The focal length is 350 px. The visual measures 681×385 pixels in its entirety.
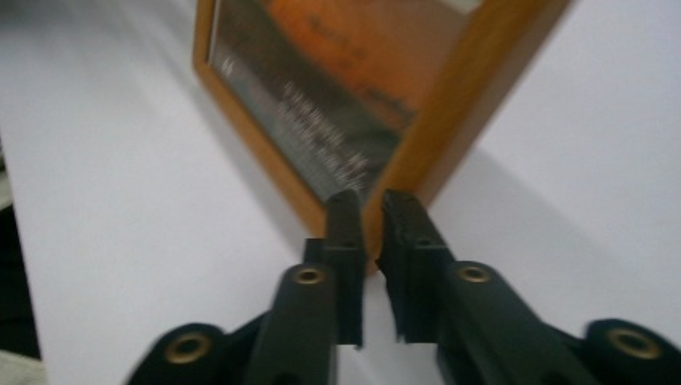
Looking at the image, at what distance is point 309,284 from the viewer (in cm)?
6.4

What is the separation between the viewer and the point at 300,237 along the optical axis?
16.5 cm

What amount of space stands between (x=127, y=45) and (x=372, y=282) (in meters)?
0.24

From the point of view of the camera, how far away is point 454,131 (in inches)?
3.76

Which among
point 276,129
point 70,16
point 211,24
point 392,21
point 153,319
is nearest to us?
point 392,21

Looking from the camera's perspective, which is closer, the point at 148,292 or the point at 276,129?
the point at 148,292

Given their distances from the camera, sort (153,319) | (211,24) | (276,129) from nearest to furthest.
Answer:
(153,319), (276,129), (211,24)

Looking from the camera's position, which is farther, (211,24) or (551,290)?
(211,24)

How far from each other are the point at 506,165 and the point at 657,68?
0.16 meters

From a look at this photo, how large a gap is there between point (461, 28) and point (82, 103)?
22.8cm

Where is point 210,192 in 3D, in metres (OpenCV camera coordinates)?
(-0.067, 0.000, 0.178)

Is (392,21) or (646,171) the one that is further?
(646,171)

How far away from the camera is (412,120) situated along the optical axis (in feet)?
0.33

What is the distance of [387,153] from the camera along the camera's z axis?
11.4 centimetres

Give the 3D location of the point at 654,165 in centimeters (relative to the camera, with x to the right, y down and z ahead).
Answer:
(17.3, -1.5, 19.2)

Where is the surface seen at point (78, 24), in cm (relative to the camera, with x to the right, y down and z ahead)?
(-19.8, -12.7, 26.1)

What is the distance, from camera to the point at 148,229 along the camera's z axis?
0.17 m

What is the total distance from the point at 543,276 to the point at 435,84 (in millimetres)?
111

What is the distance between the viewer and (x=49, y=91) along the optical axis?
0.22 metres

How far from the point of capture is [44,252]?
0.518 ft

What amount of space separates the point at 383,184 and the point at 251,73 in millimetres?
105

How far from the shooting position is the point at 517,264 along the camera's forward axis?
158 millimetres

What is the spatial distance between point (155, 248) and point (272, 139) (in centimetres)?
7.4
